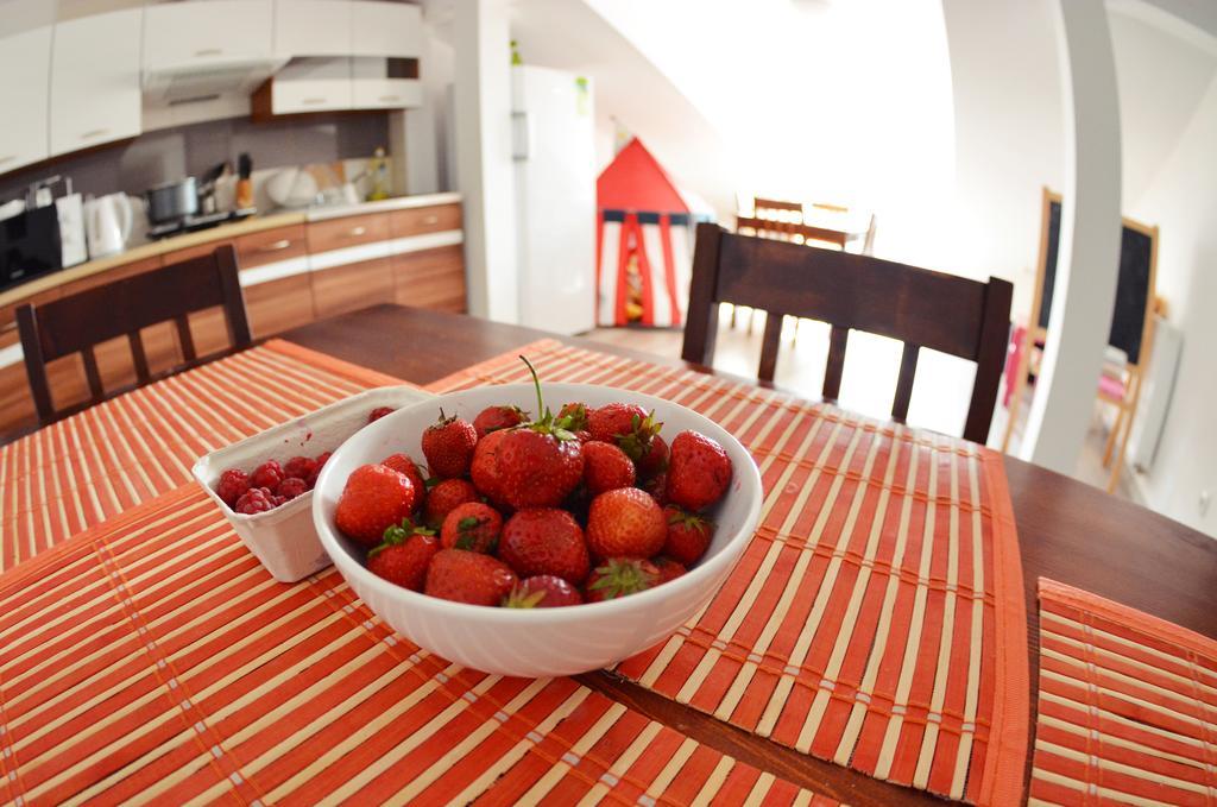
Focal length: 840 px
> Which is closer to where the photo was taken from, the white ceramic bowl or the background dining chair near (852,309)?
The white ceramic bowl.
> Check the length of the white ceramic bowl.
260 millimetres.
